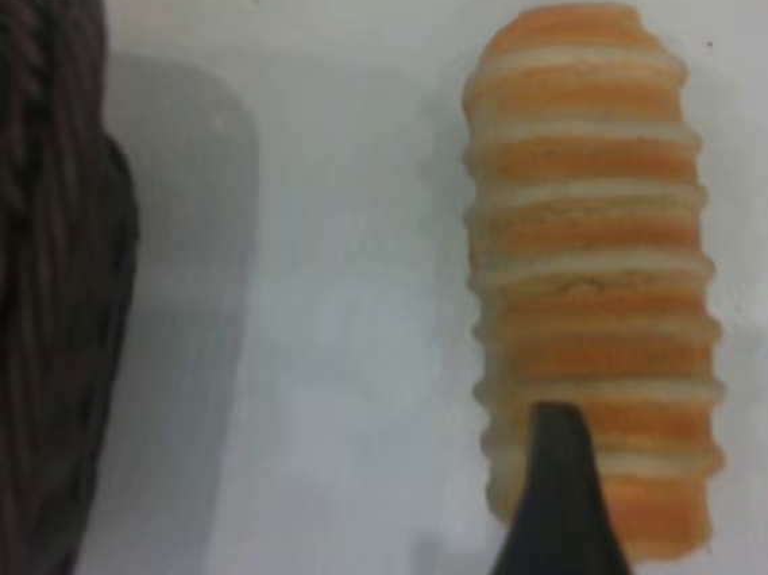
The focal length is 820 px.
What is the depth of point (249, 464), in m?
0.24
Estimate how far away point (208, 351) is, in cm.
24.9
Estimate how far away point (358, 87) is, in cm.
26.6
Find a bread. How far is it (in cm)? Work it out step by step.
Pixel: (587, 238)
Edge pixels: (476, 292), (710, 277)
Size in pixels = √((710 - 476)² + (292 - 277)²) = 234 px
Physical size ≈ 6.3 cm
Distance from the camera = focal length × physical size / size in pixels = 820 × 6.3 / 234 = 22.1 cm
